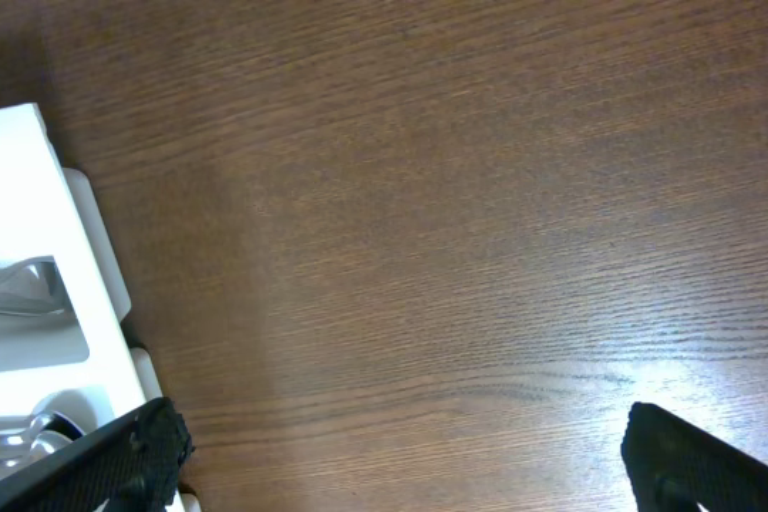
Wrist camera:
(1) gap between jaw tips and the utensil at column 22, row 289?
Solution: Around 27cm
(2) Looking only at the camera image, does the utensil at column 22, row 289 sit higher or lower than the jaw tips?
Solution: Higher
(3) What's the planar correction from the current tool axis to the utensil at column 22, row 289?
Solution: 22cm left, then 5cm down
